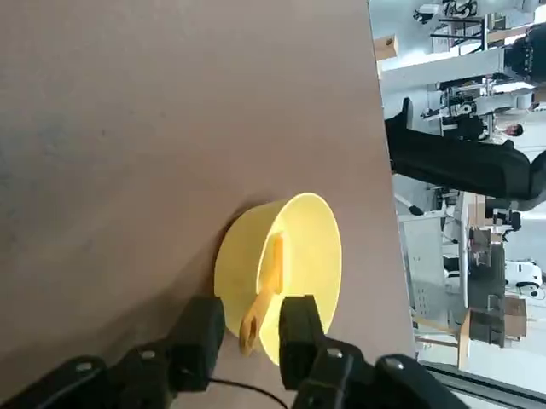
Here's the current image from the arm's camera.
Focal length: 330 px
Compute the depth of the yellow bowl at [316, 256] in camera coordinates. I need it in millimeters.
Maybe 278 mm.
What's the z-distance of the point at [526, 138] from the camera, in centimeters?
446.6 cm from the camera.
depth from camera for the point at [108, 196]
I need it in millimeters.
Roughly 158 mm from the viewpoint.
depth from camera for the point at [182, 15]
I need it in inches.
Roughly 7.6 in from the viewpoint.
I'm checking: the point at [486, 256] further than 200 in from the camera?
No
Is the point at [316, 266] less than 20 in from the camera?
Yes
